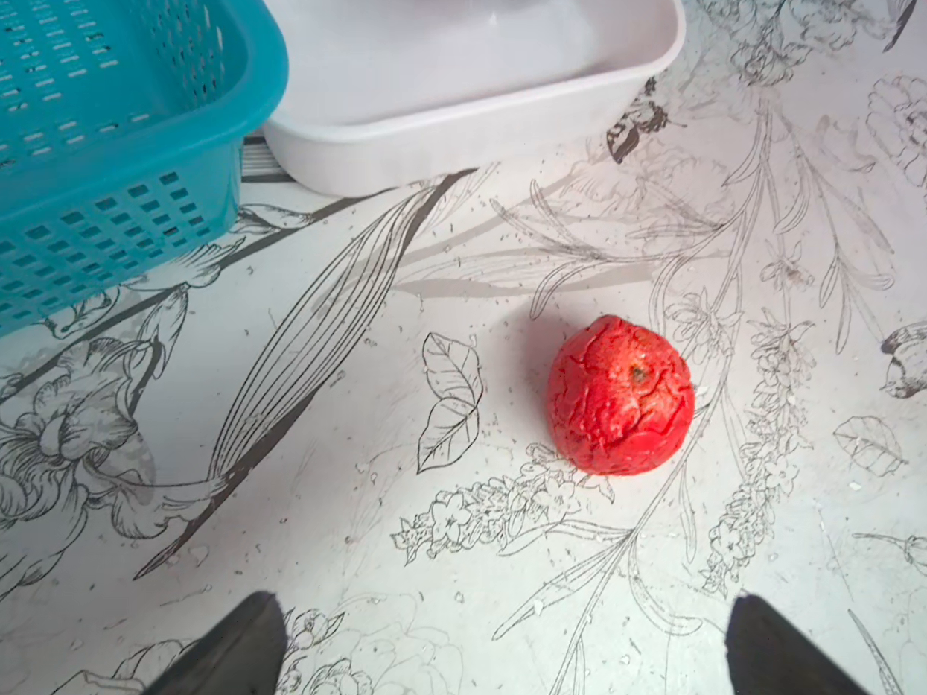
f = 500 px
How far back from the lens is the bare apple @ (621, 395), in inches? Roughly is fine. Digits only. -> 8
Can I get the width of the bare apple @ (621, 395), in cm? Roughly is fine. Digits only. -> 6
